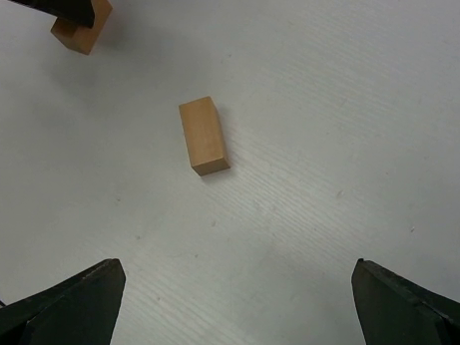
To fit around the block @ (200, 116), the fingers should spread 2.6 centimeters.
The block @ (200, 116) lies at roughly 28.3 centimeters from the camera.
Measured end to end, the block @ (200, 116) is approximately 5.3 centimeters.
